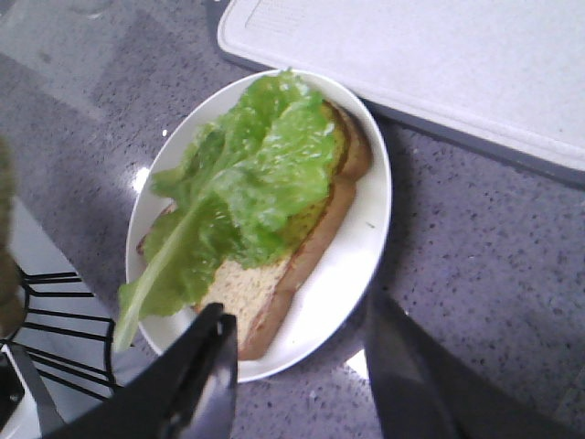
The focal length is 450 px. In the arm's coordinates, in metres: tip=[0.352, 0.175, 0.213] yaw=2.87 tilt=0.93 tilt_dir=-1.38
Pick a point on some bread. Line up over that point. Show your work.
Bread: pixel (257, 294)
Where the gripper would land: (424, 368)
Offset right in the picture ≈ -0.072 m
Offset up in the picture ≈ 0.037 m
Picture right, in the arm's axes = (cos(yaw), sin(yaw)) = (cos(2.87), sin(2.87)) = (-0.963, 0.268)
Picture up, in the arm's axes = (-sin(yaw), cos(yaw)) = (-0.268, -0.963)
Move = offset right × picture right + offset up × picture up = -0.072 × (-0.963, 0.268) + 0.037 × (-0.268, -0.963) = (0.059, -0.055) m
New position = tip + move = (0.352, 0.175) + (0.059, -0.055) = (0.411, 0.120) m
Distance to move = √(0.059² + (-0.055)²) = 0.081 m
Lined up before moving (within 0.02 m)? 0.081 ≥ 0.02, so no
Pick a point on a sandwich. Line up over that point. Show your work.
Sandwich: pixel (260, 189)
Where the gripper would land: (424, 368)
Offset right in the picture ≈ -0.050 m
Offset up in the picture ≈ 0.078 m
Picture right, in the arm's axes = (cos(yaw), sin(yaw)) = (cos(2.87), sin(2.87)) = (-0.963, 0.268)
Picture up, in the arm's axes = (-sin(yaw), cos(yaw)) = (-0.268, -0.963)
Move = offset right × picture right + offset up × picture up = -0.050 × (-0.963, 0.268) + 0.078 × (-0.268, -0.963) = (0.027, -0.089) m
New position = tip + move = (0.352, 0.175) + (0.027, -0.089) = (0.379, 0.086) m
Distance to move = √(0.027² + (-0.089)²) = 0.093 m
Lined up before moving (within 0.02 m)? 0.093 ≥ 0.02, so no
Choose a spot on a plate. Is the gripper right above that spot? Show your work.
Plate: pixel (334, 288)
Where the gripper would land: (424, 368)
Offset right in the picture ≈ -0.034 m
Offset up in the picture ≈ 0.038 m
Picture right, in the arm's axes = (cos(yaw), sin(yaw)) = (cos(2.87), sin(2.87)) = (-0.963, 0.268)
Picture up, in the arm's axes = (-sin(yaw), cos(yaw)) = (-0.268, -0.963)
Move = offset right × picture right + offset up × picture up = -0.034 × (-0.963, 0.268) + 0.038 × (-0.268, -0.963) = (0.023, -0.046) m
New position = tip + move = (0.352, 0.175) + (0.023, -0.046) = (0.375, 0.129) m
Distance to move = √(0.023² + (-0.046)²) = 0.051 m
Lined up (within 0.02 m)? 0.051 ≥ 0.02, so no
